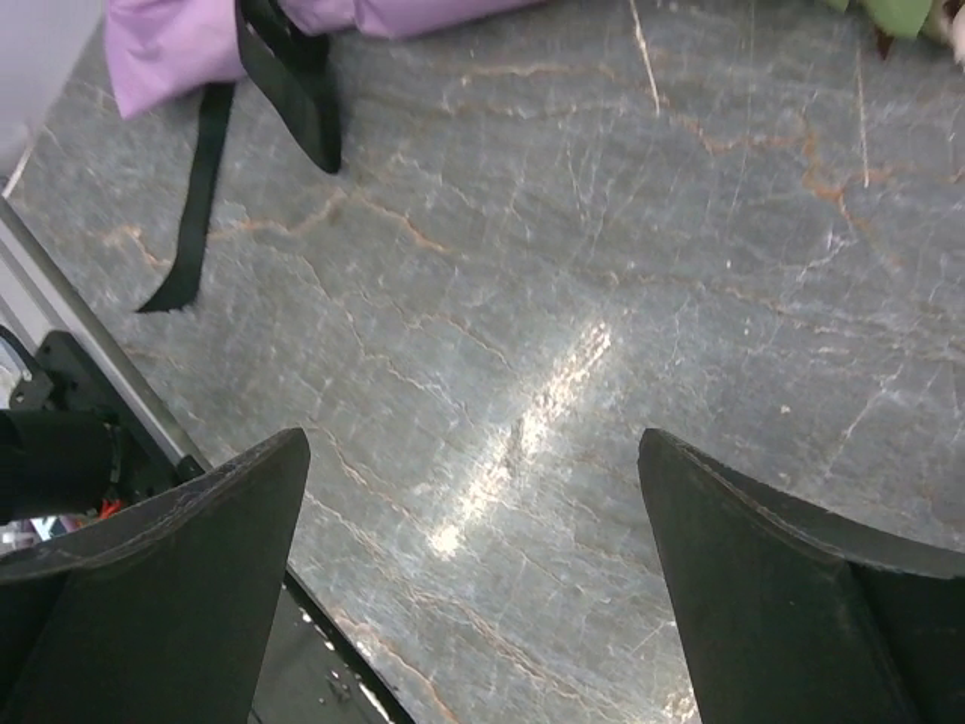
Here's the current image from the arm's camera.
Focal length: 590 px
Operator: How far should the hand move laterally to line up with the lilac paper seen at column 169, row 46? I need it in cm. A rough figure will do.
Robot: 17cm left
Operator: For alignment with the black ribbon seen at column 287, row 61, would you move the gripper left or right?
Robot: left
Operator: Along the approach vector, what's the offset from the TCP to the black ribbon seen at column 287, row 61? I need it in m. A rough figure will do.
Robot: ~0.23m
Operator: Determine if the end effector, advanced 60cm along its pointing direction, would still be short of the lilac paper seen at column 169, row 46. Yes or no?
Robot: no
